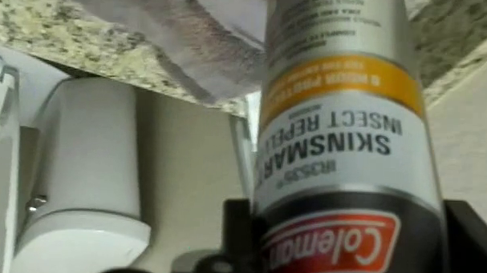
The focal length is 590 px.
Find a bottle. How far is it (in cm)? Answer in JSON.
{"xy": [342, 108], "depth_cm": 15.7}
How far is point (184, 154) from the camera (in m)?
1.119
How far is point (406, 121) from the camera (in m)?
0.160
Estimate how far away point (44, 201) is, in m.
1.062
